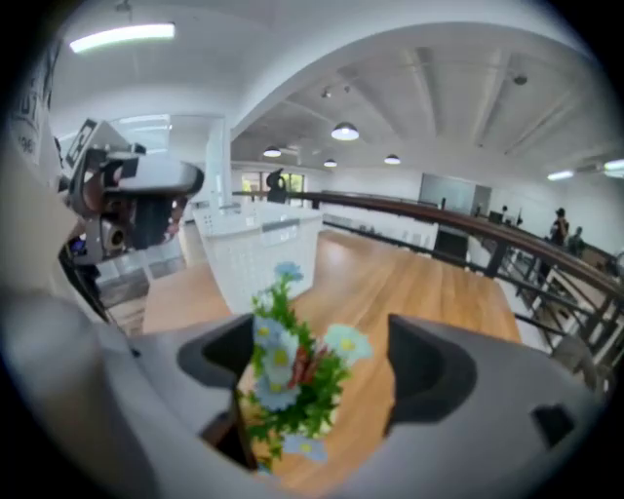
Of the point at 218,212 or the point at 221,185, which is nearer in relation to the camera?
the point at 218,212

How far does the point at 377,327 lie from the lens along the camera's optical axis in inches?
11.62

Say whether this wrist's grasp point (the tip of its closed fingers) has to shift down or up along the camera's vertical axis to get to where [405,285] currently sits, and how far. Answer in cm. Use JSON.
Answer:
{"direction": "down", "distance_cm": 8.9}

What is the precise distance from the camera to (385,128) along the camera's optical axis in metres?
4.354

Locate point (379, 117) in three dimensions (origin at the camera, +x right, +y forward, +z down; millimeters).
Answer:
(2156, 3738, -4224)

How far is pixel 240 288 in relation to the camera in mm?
259

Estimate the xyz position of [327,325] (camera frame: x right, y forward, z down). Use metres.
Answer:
(0.027, 0.306, 0.185)

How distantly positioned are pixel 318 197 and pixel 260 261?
1.030 m

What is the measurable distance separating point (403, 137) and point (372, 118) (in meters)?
1.974

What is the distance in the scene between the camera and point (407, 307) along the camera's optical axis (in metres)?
0.350

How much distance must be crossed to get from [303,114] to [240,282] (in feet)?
19.060

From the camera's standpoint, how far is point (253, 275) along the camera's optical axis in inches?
10.25

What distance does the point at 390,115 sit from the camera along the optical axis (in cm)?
356.8

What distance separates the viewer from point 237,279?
24.8 centimetres

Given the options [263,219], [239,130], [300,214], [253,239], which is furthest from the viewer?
[239,130]

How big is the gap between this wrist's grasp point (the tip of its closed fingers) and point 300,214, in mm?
354

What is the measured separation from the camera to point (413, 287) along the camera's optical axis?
1.422 ft

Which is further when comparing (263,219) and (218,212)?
(263,219)

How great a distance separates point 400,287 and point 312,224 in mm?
365

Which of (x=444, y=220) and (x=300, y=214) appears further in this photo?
(x=444, y=220)

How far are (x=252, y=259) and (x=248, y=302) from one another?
0.106 metres

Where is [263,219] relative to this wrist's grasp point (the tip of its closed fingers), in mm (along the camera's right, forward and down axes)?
(-194, 443, -147)

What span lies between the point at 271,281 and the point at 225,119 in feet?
10.594

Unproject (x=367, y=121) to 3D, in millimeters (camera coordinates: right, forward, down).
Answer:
(1844, 4136, -4356)

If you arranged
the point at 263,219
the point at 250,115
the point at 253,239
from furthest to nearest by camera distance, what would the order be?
1. the point at 250,115
2. the point at 263,219
3. the point at 253,239

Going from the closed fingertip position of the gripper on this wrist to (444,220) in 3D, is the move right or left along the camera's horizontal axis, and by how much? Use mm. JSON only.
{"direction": "right", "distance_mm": 674}

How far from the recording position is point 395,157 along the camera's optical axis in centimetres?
450.7
